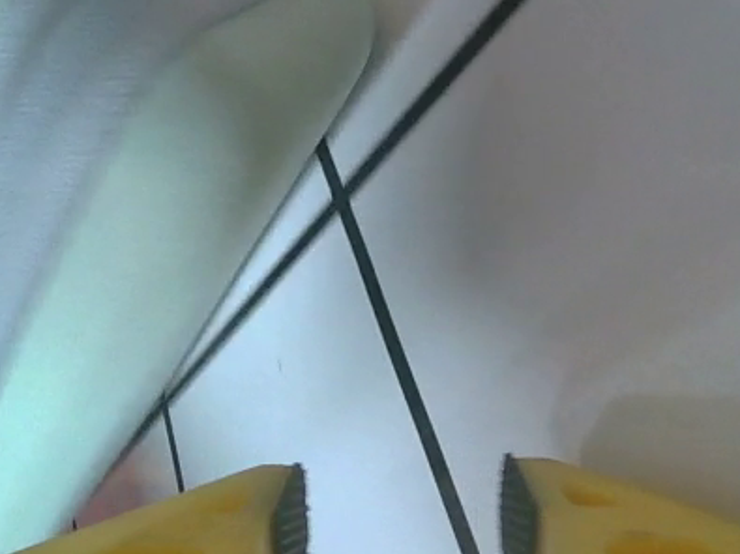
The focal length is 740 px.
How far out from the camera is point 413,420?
12.7cm

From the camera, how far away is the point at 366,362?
0.450 ft

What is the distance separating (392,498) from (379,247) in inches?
1.73

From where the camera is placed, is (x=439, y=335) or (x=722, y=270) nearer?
(x=722, y=270)

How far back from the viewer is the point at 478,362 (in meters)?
0.114

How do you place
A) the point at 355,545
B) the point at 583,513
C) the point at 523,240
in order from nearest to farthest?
the point at 583,513 < the point at 523,240 < the point at 355,545

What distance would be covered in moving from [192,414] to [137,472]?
44 mm

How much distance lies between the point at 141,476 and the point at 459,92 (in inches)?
6.38

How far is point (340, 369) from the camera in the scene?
0.144 metres

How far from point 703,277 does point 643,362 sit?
13mm

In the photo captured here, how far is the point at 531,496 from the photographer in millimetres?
84

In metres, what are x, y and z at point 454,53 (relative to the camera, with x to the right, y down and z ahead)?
(0.014, -0.036, 0.117)

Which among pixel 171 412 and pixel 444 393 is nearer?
pixel 444 393

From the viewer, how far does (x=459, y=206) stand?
0.117 metres

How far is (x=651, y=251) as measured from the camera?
0.090 metres

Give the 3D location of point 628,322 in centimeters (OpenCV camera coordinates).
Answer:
(3.3, 0.6, 9.3)

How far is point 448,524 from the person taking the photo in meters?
0.120
